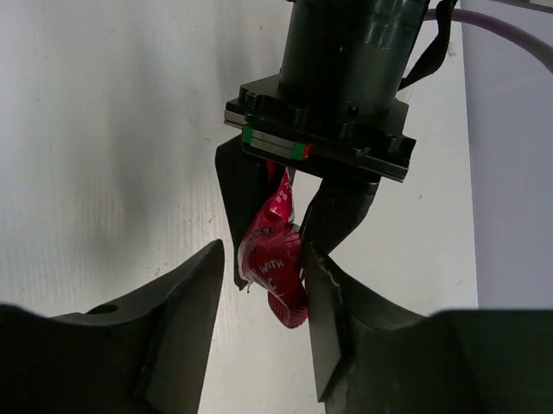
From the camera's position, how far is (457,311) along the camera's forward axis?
3.4cm

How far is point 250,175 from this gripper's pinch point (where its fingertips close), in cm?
3.3

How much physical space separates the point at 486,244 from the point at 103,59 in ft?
2.023

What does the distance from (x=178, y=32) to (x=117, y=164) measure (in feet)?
0.384

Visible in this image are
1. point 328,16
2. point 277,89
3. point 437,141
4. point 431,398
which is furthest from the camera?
point 437,141

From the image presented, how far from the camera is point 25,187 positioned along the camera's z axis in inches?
7.89

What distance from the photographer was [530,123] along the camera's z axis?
0.523 meters

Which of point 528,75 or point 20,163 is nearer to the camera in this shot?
point 20,163

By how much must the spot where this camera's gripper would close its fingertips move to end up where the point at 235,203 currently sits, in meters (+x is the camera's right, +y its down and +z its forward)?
(-0.013, -0.020, 0.008)

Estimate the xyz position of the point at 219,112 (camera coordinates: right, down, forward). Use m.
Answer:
(-0.048, -0.083, 0.283)

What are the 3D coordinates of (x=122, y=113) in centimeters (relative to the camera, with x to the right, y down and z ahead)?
(-10.8, -6.9, 23.6)

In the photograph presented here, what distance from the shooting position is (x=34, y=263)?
202mm

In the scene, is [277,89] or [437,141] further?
[437,141]

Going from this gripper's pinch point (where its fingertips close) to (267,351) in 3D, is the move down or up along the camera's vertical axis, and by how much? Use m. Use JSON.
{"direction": "down", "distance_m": 0.109}

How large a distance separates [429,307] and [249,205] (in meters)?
0.420

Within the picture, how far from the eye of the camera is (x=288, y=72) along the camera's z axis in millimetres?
150

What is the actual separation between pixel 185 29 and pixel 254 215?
0.631 feet

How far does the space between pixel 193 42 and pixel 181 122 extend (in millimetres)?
68

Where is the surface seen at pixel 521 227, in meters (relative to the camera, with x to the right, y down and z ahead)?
(0.394, 0.024, 0.538)

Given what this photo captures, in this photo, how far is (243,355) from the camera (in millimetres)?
288

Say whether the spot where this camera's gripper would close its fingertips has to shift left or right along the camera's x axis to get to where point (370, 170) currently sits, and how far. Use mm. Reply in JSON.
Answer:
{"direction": "right", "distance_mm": 43}

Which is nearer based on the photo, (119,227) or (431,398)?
(431,398)

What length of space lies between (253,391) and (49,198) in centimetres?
22.1

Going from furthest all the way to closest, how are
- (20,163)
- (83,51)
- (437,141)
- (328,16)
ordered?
(437,141) → (83,51) → (20,163) → (328,16)

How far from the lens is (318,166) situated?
0.138 m

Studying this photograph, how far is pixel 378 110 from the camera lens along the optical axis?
0.149 meters

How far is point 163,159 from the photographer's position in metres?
0.253
